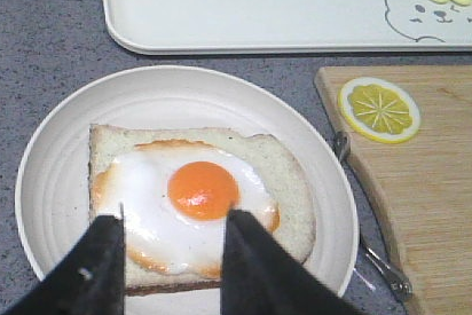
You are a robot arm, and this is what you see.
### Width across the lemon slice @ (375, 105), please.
5.8 centimetres

